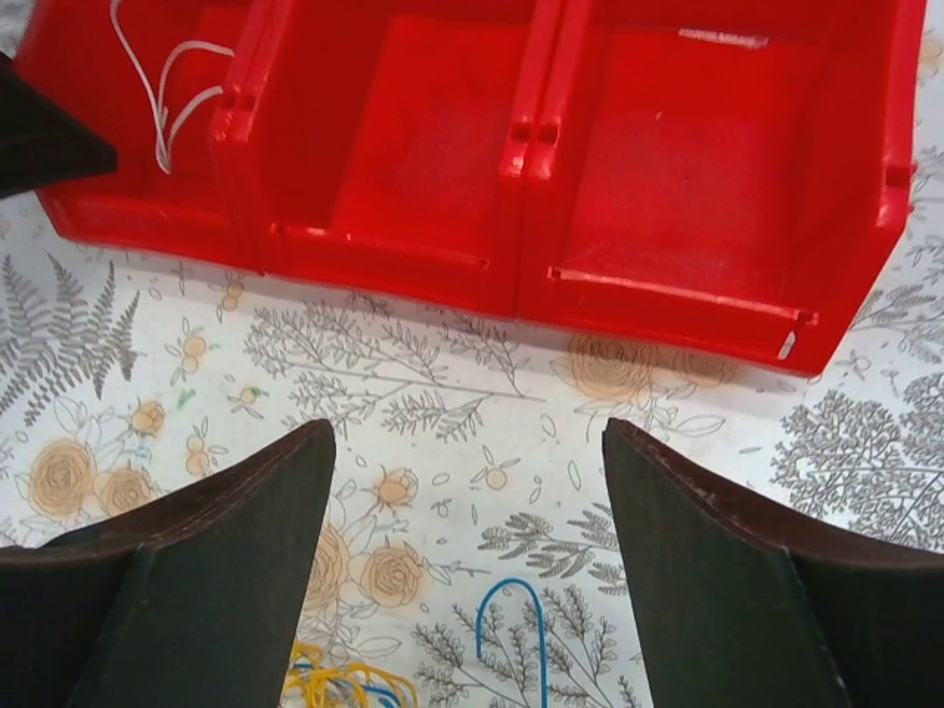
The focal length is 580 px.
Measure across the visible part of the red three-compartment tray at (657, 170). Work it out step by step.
Actual span ≈ 35.3 cm
Opposite edges: (53, 187), (909, 187)
Apparent span = 909 − 53 = 856 px
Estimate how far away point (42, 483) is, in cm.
30.3
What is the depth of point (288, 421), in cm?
28.5
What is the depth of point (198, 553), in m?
0.08
